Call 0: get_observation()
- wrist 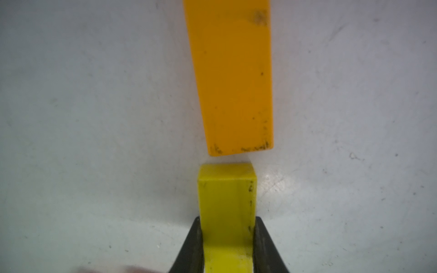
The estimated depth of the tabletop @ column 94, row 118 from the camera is 7.0cm.
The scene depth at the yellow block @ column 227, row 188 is 7.1cm.
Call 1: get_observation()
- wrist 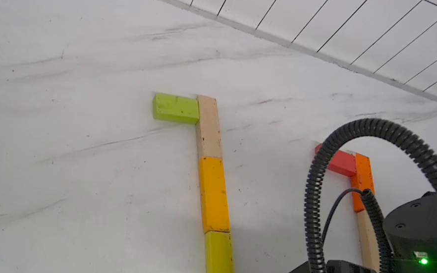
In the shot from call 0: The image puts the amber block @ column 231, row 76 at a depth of 5.6cm.
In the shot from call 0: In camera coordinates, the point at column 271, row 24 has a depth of 6.0cm.
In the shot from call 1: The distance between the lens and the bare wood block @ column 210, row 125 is 44.5cm.
